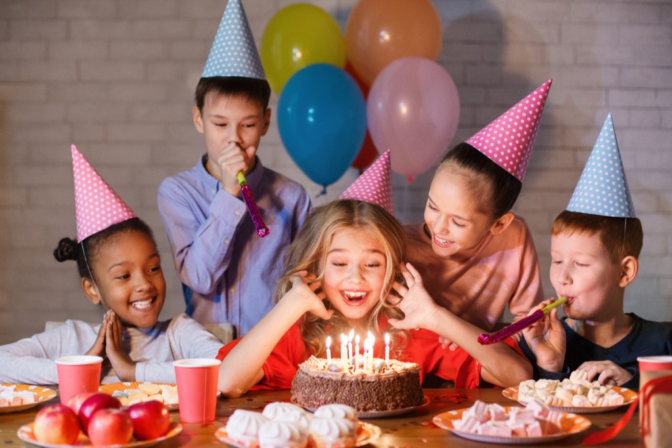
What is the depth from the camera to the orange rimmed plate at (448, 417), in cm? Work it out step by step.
Edges: (432, 422), (591, 425)
Real size across the view ≈ 28.9 cm
Apparent size = √((591 − 432)² + (425 − 422)²) = 159 px
Focal length ≈ 790 px
Depth = focal length × real size / apparent size = 790 × 28.9 / 159 = 143.6 cm
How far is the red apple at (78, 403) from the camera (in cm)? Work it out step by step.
Edges: (96, 392), (76, 415)
Real size across the view ≈ 5.1 cm
Apparent size = √((96 − 76)² + (415 − 392)²) = 30 px
Depth = focal length × real size / apparent size = 790 × 5.1 / 30 = 134.3 cm
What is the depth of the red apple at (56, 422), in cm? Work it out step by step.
Edges: (33, 424), (79, 424)
Real size across the view ≈ 7.7 cm
Apparent size = 79 − 33 = 46 px
Depth = focal length × real size / apparent size = 790 × 7.7 / 46 = 132.2 cm
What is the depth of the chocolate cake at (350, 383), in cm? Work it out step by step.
Edges: (291, 385), (422, 387)
Real size across the view ≈ 26.4 cm
Apparent size = √((422 − 291)² + (387 − 385)²) = 131 px
Depth = focal length × real size / apparent size = 790 × 26.4 / 131 = 159.2 cm
